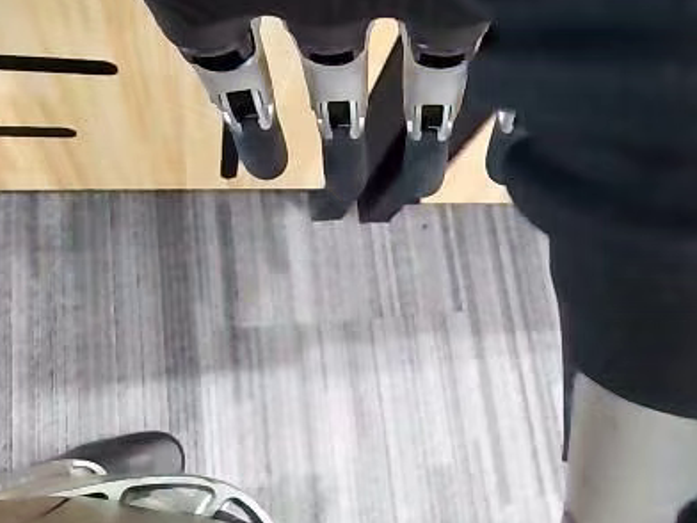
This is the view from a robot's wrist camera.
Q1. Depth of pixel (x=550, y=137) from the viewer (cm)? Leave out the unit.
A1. 7.0

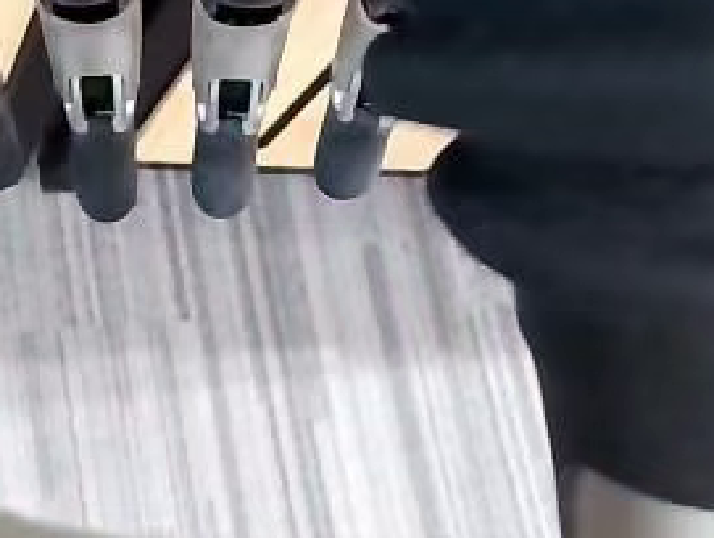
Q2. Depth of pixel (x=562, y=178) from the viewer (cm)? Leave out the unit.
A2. 7.0

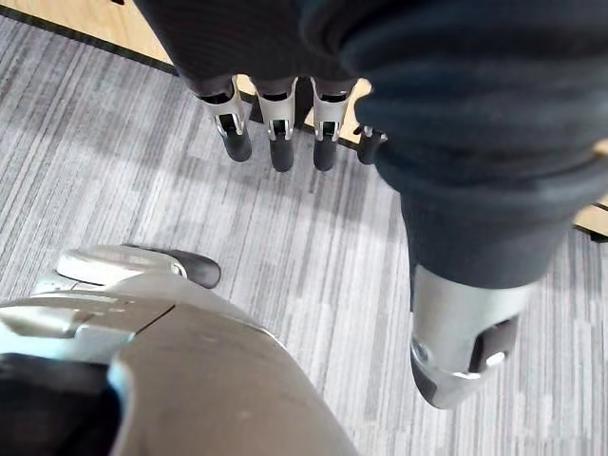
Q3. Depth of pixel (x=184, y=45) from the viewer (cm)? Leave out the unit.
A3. 7.8

